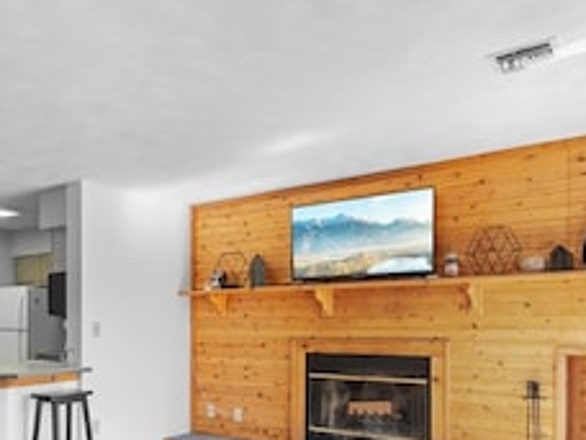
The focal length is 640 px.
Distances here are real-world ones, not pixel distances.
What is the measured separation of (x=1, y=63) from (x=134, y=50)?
1.93ft

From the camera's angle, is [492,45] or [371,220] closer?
[492,45]

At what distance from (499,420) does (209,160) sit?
2.69 m

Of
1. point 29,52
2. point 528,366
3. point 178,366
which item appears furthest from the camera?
point 178,366

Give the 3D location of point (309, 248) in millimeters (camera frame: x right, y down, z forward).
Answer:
(63, 256, 5572)

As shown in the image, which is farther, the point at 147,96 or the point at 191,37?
the point at 147,96

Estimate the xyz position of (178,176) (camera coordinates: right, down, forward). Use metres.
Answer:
(-0.92, -0.33, 5.01)

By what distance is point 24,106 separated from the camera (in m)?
3.20

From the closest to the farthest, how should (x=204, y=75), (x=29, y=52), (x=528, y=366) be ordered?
(x=29, y=52) < (x=204, y=75) < (x=528, y=366)

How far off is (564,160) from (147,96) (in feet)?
9.65

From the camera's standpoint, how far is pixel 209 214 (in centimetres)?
624

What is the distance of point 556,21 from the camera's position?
2919 millimetres

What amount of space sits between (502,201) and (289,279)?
1679 mm

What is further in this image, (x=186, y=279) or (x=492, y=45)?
(x=186, y=279)

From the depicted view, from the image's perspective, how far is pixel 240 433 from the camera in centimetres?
576

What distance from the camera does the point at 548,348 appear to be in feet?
15.9

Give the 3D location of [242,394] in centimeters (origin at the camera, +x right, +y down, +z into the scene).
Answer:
(-49, 160, 581)

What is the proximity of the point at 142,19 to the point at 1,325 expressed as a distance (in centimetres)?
486

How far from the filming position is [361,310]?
17.9ft

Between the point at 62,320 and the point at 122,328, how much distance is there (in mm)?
913

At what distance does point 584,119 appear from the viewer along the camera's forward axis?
14.7ft

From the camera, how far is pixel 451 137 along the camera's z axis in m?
4.57

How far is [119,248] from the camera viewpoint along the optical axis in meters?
5.33
